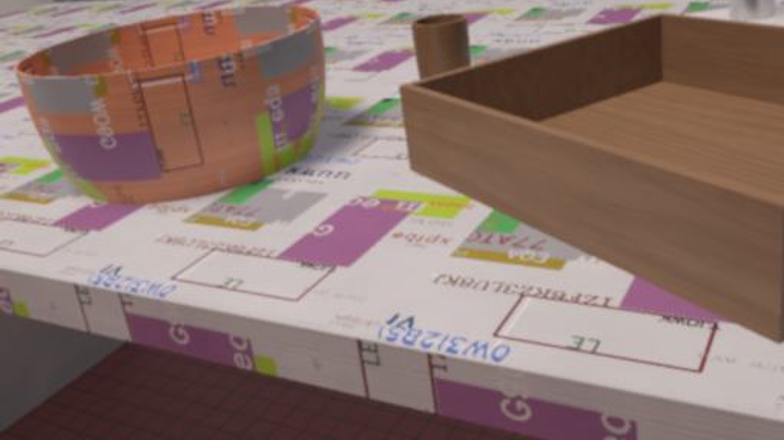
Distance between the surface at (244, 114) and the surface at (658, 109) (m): 0.233
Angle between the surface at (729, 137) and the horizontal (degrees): 0
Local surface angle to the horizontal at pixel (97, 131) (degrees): 85
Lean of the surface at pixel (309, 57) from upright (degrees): 2
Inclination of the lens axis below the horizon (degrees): 24
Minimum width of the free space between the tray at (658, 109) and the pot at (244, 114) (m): 0.062
